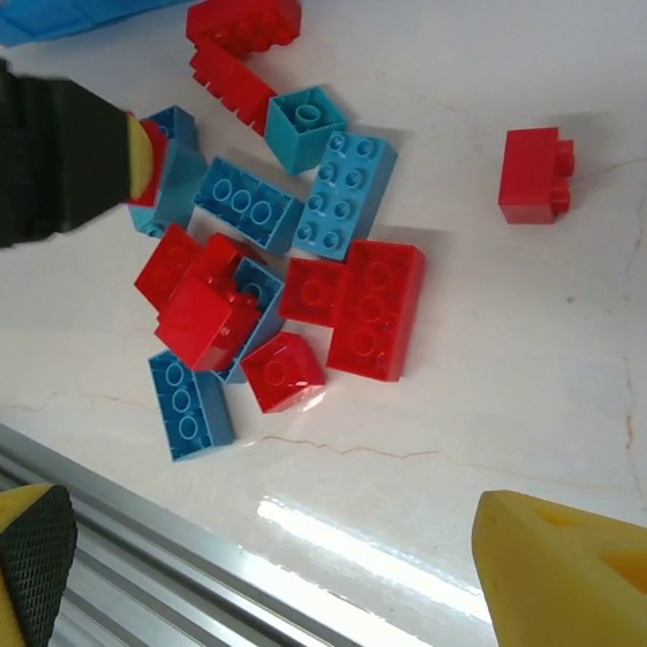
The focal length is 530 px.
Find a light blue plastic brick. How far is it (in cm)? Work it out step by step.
Pixel: (357, 162)
Opposite edges: (324, 256), (367, 137)
Span in the image = sqrt((367 - 324)^2 + (256 - 137)^2) = 127 px
Actual span ≈ 6.2 cm
Depth = focal length * actual span / span in the image = 530 * 6.2 / 127 = 25.9 cm
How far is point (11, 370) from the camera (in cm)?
42.9
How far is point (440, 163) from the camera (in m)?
0.263
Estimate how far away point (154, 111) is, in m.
0.373
